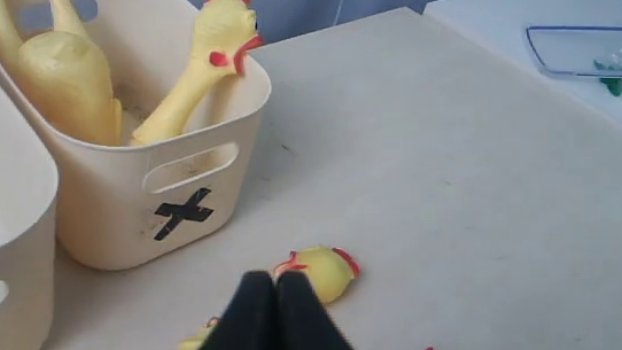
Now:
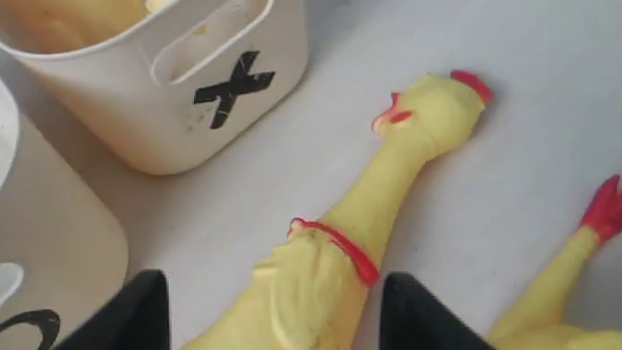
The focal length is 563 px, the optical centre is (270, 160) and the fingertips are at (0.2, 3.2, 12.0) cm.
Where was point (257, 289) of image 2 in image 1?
out of view
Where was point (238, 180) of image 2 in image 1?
[157, 288]
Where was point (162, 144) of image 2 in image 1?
[116, 238]
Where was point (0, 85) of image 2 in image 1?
[45, 150]
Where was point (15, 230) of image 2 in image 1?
[24, 257]
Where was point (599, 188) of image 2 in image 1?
out of view
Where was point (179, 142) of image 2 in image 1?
[128, 242]
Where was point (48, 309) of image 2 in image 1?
out of view
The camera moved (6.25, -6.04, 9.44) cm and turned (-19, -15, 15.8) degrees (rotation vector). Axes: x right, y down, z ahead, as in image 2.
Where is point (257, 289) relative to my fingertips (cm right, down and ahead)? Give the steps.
In image 1: out of view, so can't triangulate
Depth by eye ≈ 25.0 cm
Right of the camera = (x - centre x) · depth / focal length = (257 - 270) · 25.0 / 563 = -0.6 cm
Down from the camera = (y - centre y) · depth / focal length = (289 - 160) · 25.0 / 563 = 5.7 cm
From the fingertips = (right, down, depth) - fingertips = (-0.6, 5.7, 25.0) - (0.2, 3.2, 12.0) = (-0.8, 2.5, 13.0) cm
Would closing now pinch that exact spot? no
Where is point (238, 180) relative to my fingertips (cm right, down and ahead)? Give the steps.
In image 1: (157, 288)
Lens distortion: small
Without the rotation = (157, 288) rotated by (19, 15, -15.8) degrees = (319, 105)
Disparity in x = 319 - 238 = 81 px
Pixels from centre = 319 - 270 = 49 px
Depth = (focal length · move right - pixels from centre · move ahead) / disparity = (563 · 6.25 - 49 · 9.44) / 81 = (3518.75 - 462.56) / 81 = 3056.19 / 81 = 37.7 cm
Right of the camera = (x - centre x) · depth / focal length = (238 - 270) · 37.7 / 563 = -2.1 cm
Down from the camera = (y - centre y) · depth / focal length = (180 - 160) · 37.7 / 563 = 1.3 cm
From the fingertips = (right, down, depth) - fingertips = (-2.1, 1.3, 37.7) - (0.2, 3.2, 12.0) = (-2.3, -1.9, 25.7) cm
Would closing now pinch that exact spot? no
